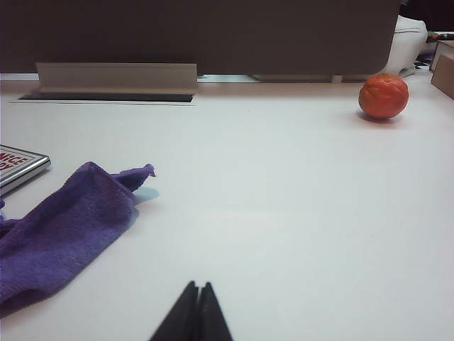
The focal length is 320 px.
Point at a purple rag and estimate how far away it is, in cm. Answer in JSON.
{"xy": [47, 245], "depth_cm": 29.2}
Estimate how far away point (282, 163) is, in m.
0.443
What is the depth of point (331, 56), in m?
0.703
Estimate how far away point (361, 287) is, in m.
0.270
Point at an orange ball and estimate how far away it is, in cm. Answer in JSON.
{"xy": [384, 94], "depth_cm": 52.5}
